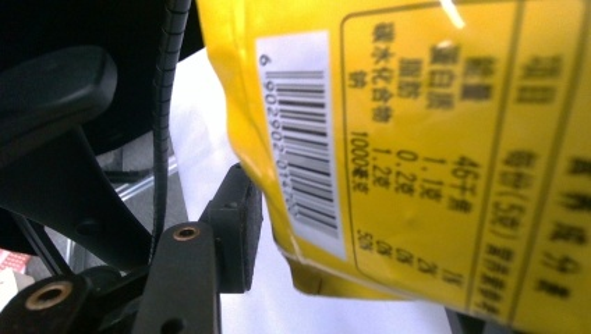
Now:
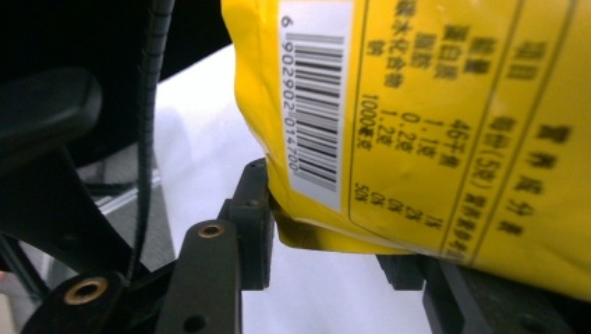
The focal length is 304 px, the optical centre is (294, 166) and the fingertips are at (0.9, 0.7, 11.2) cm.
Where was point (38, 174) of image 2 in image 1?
[56, 159]
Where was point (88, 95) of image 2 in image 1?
[103, 73]
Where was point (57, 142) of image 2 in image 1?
[72, 123]
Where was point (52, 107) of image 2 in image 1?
[66, 86]
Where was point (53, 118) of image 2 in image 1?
[67, 98]
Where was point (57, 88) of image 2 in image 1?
[72, 67]
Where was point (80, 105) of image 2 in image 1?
[94, 83]
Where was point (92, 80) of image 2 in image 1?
[107, 57]
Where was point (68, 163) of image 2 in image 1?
[87, 149]
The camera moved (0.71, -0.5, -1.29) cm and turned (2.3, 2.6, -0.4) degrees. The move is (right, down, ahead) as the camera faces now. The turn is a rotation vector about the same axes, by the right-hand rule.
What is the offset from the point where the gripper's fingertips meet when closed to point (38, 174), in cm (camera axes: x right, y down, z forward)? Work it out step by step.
Same point in image 1: (56, 159)
Lens distortion: small
Corrected for the turn = (56, 159) rotated by (-2.3, -2.6, 0.4) degrees = (33, 169)
Disparity in x = 33 - 38 = -5 px, too small to triangulate
Depth ≈ 24.8 cm
Right of the camera ≈ -21.2 cm
Down from the camera ≈ 0.7 cm
From the fingertips = (right, down, depth) - fingertips = (-21.2, 0.7, 24.8) - (0.9, 0.7, 11.2) = (-22.1, 0.0, 13.6) cm
Between the fingers? no
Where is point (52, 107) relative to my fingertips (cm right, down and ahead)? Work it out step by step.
Same point in image 1: (66, 86)
Lens distortion: small
Corrected for the turn = (66, 86) rotated by (-2.3, -2.6, 0.4) degrees = (47, 95)
Disparity in y = 95 - 107 = -12 px
Pixels from centre = 95 - 166 = -71 px
Depth = (focal length · move down - pixels from centre · move ahead) / disparity = (304 · (-0.5) - (-71) · (-1.29)) / (-12) = (-152 - 91.59) / (-12) = -243.59 / (-12) = 20.3 cm
Right of the camera ≈ -16.4 cm
Down from the camera ≈ -4.0 cm
From the fingertips = (right, down, depth) - fingertips = (-16.4, -4.0, 20.3) - (0.9, 0.7, 11.2) = (-17.3, -4.7, 9.1) cm
Between the fingers? no
